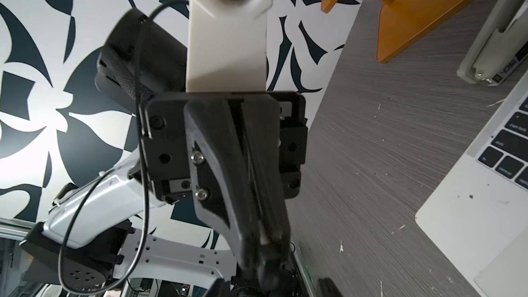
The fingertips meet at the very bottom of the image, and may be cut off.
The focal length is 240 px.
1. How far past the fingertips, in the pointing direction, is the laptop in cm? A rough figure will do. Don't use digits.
Ten centimetres
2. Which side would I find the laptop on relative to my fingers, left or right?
Right
